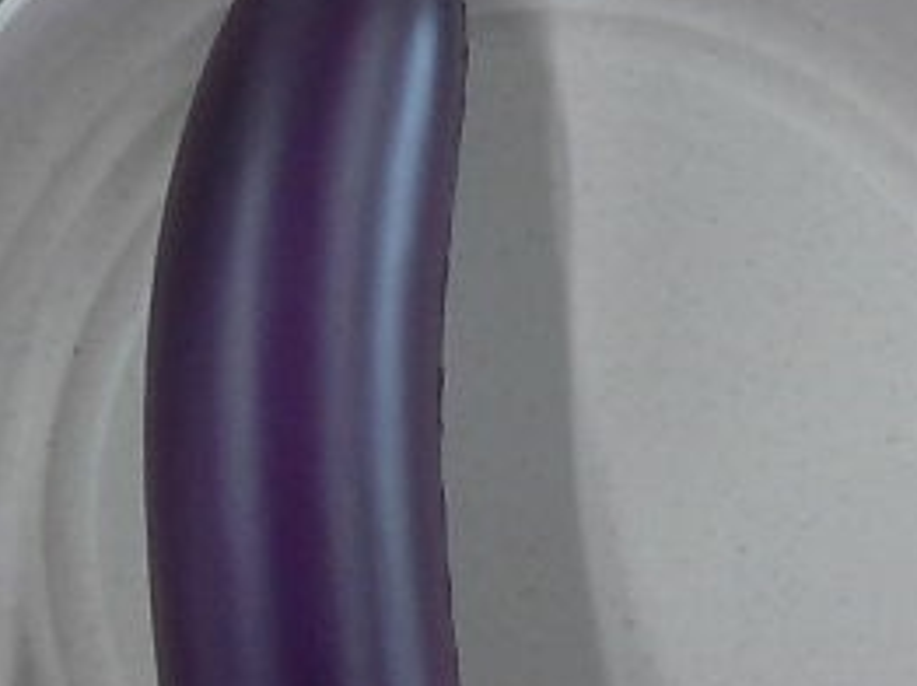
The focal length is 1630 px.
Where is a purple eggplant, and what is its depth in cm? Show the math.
Location: (306, 663)
Edges: (148, 530), (442, 517)
Apparent span = √((442 − 148)² + (530 − 517)²) = 294 px
True span ≈ 4.1 cm
Depth = focal length × true span / apparent span = 1630 × 4.1 / 294 = 22.7 cm
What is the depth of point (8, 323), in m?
0.255
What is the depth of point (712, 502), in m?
0.261
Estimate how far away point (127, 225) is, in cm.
25.9
